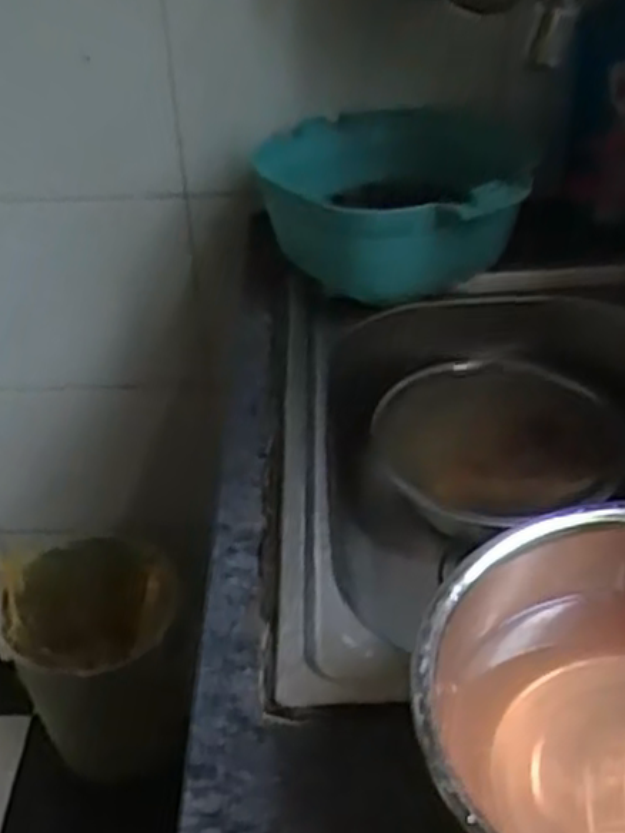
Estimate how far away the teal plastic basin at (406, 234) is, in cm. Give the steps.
Edge pixels: (257, 181), (532, 181)
Physical size ≈ 25.8 cm
Apparent size = 532 − 257 = 275 px
Focal length ≈ 1010 px
Distance = focal length × physical size ÷ apparent size = 1010 × 25.8 ÷ 275 = 94.8 cm
